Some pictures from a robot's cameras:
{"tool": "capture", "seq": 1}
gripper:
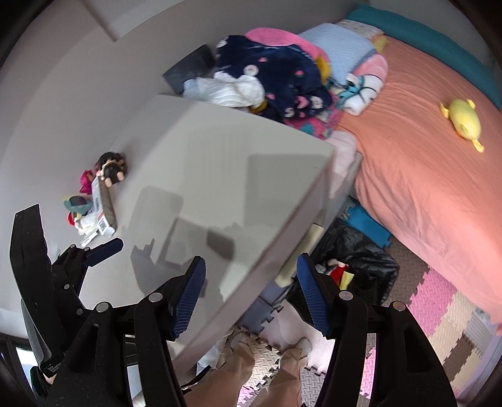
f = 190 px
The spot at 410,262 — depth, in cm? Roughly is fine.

65 cm

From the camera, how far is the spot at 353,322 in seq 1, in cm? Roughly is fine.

6 cm

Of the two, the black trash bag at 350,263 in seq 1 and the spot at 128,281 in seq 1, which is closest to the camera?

the spot at 128,281 in seq 1

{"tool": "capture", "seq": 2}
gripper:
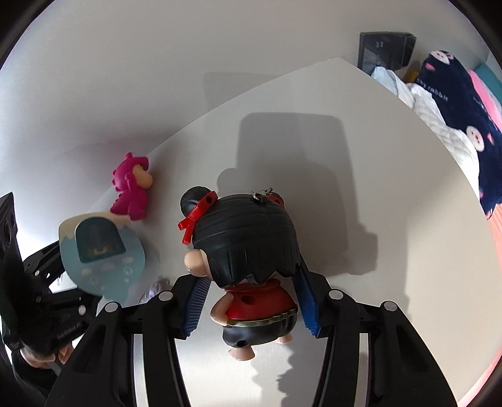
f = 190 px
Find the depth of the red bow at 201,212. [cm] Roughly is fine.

10 cm

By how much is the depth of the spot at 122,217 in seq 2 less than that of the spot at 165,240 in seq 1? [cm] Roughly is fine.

9 cm

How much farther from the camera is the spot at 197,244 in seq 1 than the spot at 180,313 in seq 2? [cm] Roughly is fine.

14 cm

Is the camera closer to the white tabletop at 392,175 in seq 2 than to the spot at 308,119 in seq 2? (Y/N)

Y

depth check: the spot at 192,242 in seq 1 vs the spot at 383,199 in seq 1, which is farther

the spot at 383,199 in seq 1

